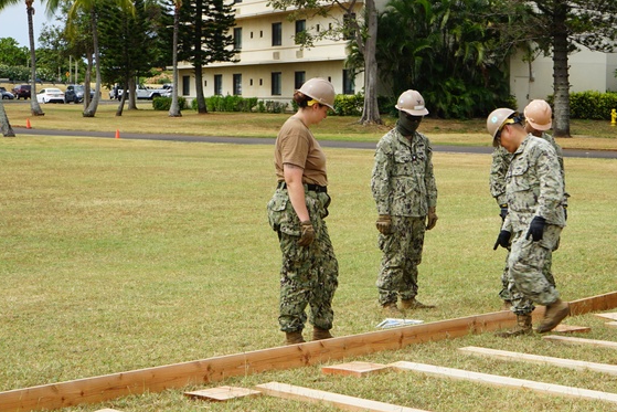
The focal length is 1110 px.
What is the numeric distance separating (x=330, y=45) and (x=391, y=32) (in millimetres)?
5108

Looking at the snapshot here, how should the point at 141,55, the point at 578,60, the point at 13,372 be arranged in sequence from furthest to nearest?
1. the point at 141,55
2. the point at 578,60
3. the point at 13,372

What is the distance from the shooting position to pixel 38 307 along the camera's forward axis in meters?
9.67

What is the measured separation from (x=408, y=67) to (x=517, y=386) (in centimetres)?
4463

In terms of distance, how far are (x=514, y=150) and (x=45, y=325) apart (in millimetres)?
3883

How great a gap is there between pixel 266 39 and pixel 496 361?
55883mm

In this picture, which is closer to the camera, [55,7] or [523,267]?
[523,267]

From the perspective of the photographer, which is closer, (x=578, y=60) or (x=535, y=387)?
(x=535, y=387)

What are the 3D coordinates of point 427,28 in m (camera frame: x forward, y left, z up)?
(49.29, -5.36, 8.00)

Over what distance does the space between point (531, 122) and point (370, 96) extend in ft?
127

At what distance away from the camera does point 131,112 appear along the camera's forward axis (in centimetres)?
6481

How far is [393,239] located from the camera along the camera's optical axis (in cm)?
931

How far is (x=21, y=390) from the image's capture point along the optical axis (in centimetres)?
580

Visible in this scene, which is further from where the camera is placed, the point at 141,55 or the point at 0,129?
the point at 141,55

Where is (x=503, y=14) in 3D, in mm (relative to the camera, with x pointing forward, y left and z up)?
(44781, -8026, 7857)

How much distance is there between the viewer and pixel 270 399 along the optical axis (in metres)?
6.07

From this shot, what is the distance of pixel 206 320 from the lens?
29.5 feet

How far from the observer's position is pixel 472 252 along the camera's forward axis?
12988 mm

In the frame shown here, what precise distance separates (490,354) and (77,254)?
22.9 ft

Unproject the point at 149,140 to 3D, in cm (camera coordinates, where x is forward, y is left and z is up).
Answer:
(3837, 542, 224)

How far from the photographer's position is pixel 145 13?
6572cm

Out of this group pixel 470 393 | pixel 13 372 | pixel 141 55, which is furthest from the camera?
pixel 141 55

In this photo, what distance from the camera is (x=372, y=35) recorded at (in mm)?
46465
